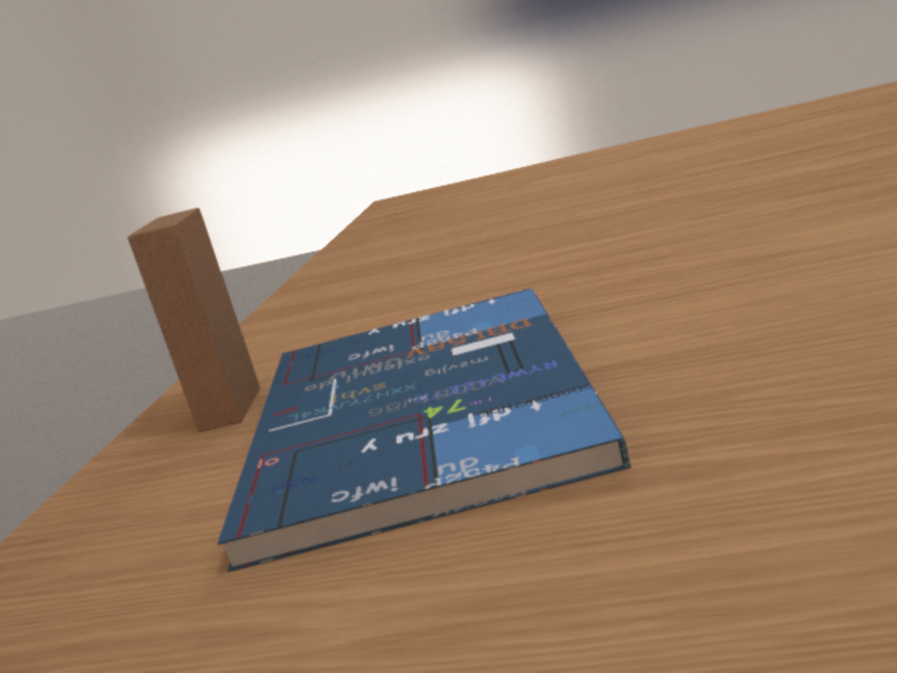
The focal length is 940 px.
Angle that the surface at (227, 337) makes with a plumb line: 0 deg
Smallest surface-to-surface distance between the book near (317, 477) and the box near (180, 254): 1.5 centimeters
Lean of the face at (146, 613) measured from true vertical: 90 deg
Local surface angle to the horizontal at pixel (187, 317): 90 deg
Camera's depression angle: 17 deg
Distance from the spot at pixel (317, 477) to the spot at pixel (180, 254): 16.2 centimeters
